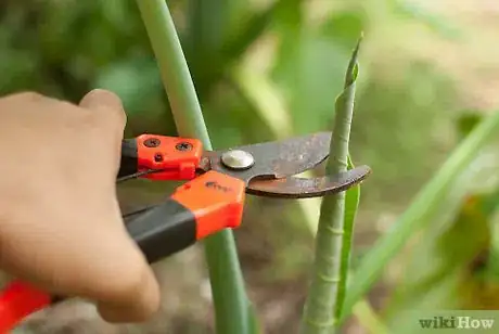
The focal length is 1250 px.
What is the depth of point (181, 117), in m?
0.725
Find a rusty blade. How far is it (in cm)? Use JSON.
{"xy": [276, 157], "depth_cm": 67.7}
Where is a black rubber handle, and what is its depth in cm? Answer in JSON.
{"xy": [163, 229], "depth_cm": 57.0}
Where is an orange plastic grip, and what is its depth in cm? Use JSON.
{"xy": [213, 202], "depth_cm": 59.7}
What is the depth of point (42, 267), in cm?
53.0
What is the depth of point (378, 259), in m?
0.797
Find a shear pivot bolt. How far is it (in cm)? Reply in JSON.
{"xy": [238, 159], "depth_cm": 66.0}
